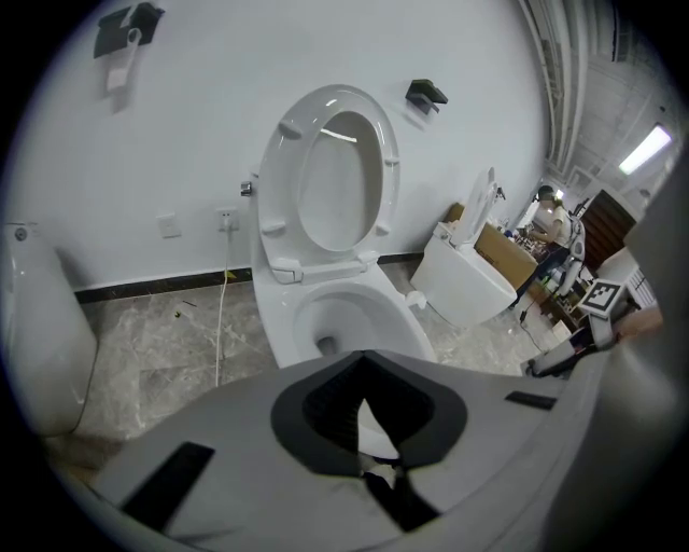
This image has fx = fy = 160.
Operator: How far apart are the spot at (299, 171) and the spot at (427, 355) in real space, point to point in centimeters? A rough figure will do. Say it as you would aloud.
Robot: Forty-eight centimetres
Operator: Depth of the spot at (479, 188) from the viewer in centimeters? A rough figure will do. Say it as you would aloud.
Robot: Seventy-one centimetres
Operator: What distance is there between the spot at (357, 208) and the spot at (333, 177) in centimeters? A rough figure will do. Say it as you would aloud.
Robot: Eleven centimetres
Operator: Camera-wise, the spot at (299, 171) or the spot at (333, 177), which is closer?
Robot: The spot at (299, 171)
Operator: Where along the depth axis is the spot at (412, 247), counting from the camera in centimeters? A rough figure will do. Say it as you would aloud.
Robot: One hundred thirty-five centimetres
